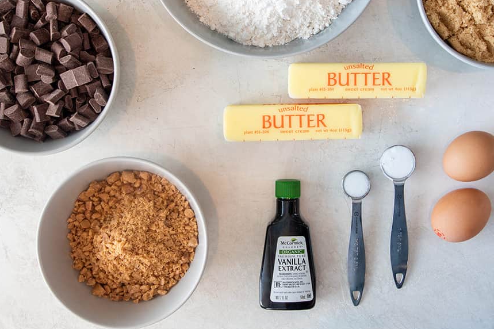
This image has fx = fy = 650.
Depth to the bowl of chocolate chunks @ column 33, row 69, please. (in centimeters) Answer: Around 54.1 centimeters.
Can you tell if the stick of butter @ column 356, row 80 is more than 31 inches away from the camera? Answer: Nope.
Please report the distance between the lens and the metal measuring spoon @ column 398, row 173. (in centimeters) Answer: Around 58.4 centimeters.
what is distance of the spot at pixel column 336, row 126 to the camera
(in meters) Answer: Around 0.572 meters.
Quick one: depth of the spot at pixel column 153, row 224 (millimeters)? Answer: Around 553 millimeters.
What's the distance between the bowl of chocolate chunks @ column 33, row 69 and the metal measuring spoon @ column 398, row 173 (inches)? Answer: Around 13.0 inches.
